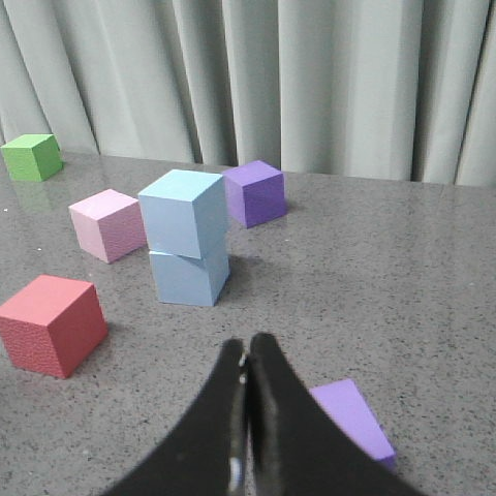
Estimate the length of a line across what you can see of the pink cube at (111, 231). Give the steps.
Physical size ≈ 8.3 cm
Opposite edges: (99, 193), (120, 256)
Size in the image = sqrt((120 - 99)^2 + (256 - 193)^2) = 66 px
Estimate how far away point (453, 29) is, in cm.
61.3
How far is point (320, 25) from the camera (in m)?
0.691
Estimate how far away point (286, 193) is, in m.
0.719
